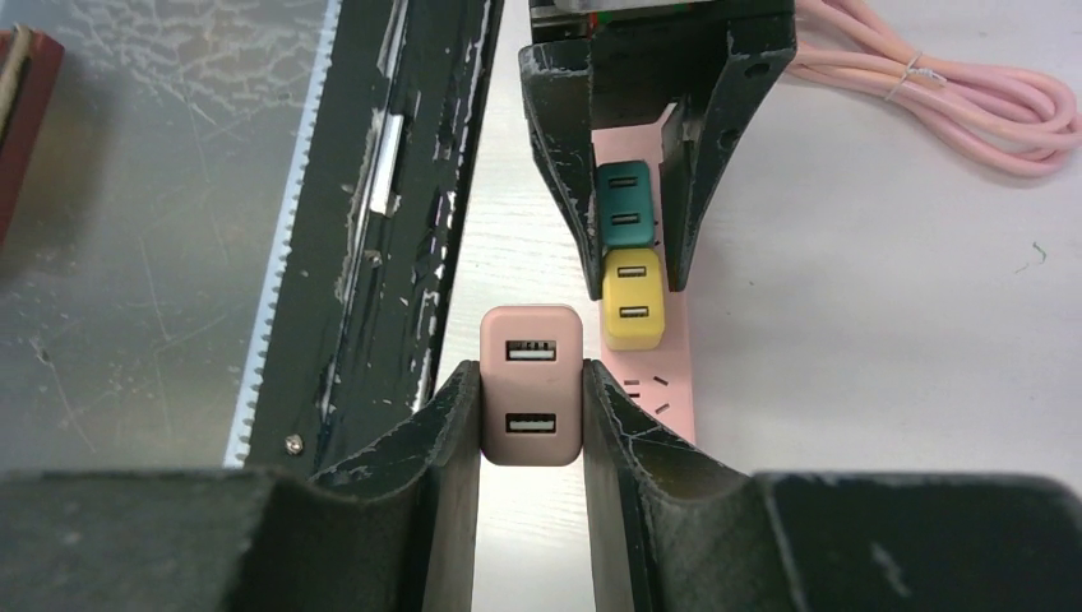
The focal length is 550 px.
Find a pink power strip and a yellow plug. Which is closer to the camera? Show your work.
Pink power strip: at (651, 372), depth ~ 27.4 cm
Yellow plug: at (633, 290), depth ~ 24.0 cm
Comparison: 24.0 < 27.4
Closer to the camera: yellow plug
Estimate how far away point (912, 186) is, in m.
0.291
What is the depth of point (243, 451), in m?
0.347
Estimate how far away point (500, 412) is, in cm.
13.6
